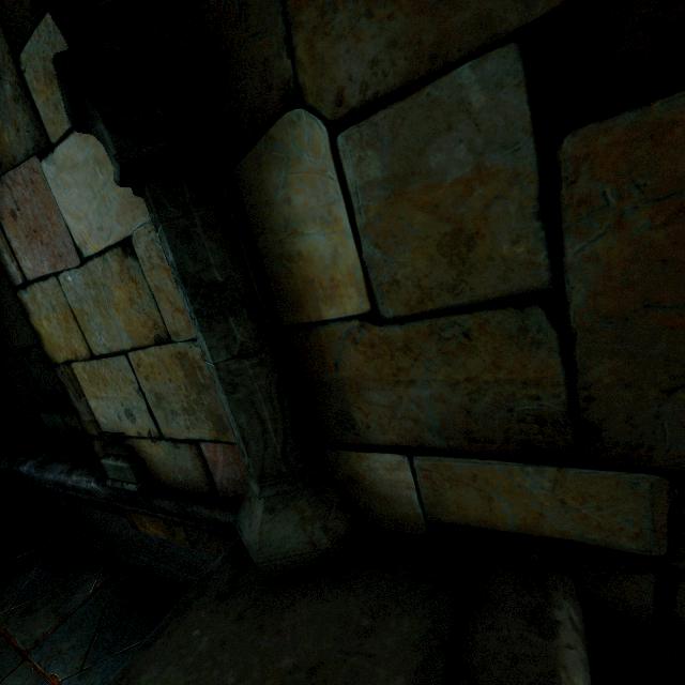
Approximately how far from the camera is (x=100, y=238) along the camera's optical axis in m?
1.16

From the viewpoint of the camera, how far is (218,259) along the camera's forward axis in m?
0.79

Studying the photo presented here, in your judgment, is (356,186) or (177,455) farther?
(177,455)

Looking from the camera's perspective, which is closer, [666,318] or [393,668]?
[666,318]

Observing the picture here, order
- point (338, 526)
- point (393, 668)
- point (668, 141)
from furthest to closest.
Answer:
1. point (338, 526)
2. point (393, 668)
3. point (668, 141)

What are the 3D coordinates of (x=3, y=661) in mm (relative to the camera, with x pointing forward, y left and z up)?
(1921, 1900, -1792)

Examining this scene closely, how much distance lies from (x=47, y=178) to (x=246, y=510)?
1.30 meters

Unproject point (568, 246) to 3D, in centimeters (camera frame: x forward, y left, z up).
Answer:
(57, -38, 16)

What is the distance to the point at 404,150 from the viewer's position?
25.2 inches

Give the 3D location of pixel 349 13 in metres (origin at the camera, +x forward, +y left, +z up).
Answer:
(0.61, -0.01, 0.58)

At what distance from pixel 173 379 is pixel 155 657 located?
76 centimetres

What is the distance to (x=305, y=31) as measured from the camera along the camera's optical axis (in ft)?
2.13

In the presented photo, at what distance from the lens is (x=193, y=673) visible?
0.75 meters

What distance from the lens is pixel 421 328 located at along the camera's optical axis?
742 millimetres

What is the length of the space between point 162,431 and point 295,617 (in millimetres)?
906

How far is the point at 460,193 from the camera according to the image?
0.62m

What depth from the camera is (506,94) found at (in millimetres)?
545

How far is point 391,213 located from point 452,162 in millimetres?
140

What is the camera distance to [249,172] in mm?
807

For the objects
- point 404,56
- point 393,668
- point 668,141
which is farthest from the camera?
point 393,668

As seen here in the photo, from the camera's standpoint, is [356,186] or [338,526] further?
[338,526]

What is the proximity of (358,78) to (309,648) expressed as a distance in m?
1.16

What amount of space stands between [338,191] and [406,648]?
0.95 metres
